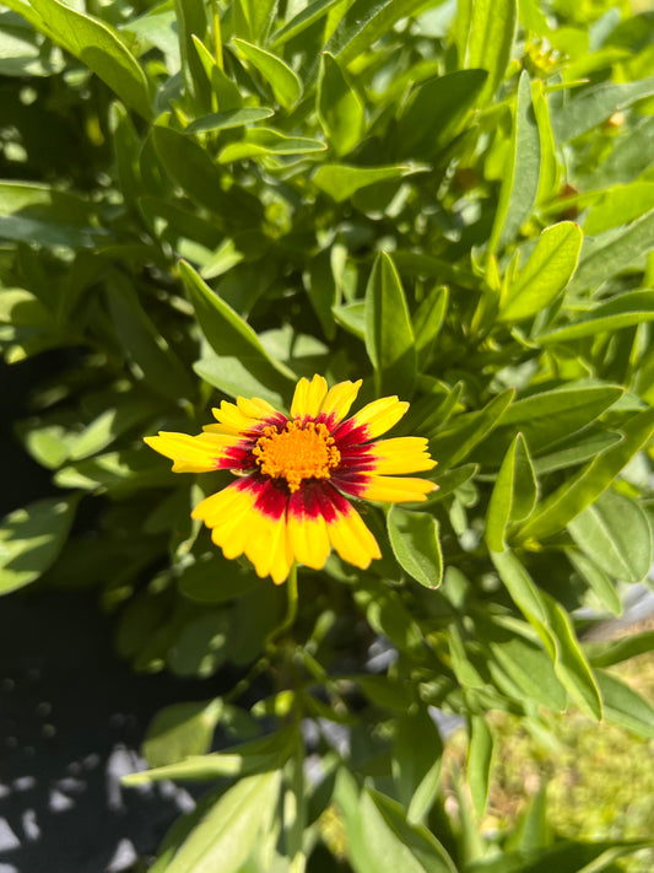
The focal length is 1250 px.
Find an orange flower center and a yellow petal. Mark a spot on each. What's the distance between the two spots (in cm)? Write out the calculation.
Orange flower center: pixel (297, 453), depth ≈ 21.0 cm
Yellow petal: pixel (192, 450), depth ≈ 20.0 cm
Offset across the image ≈ 1.7 cm
Depth offset = 21.0 − 20.0 = 1.0 cm
Distance = √(offset across the image² + depth offset²) = √(1.7² + 1.0²) = 2.0 cm
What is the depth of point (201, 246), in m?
0.256
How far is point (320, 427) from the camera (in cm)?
21.1
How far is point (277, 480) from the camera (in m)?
0.213
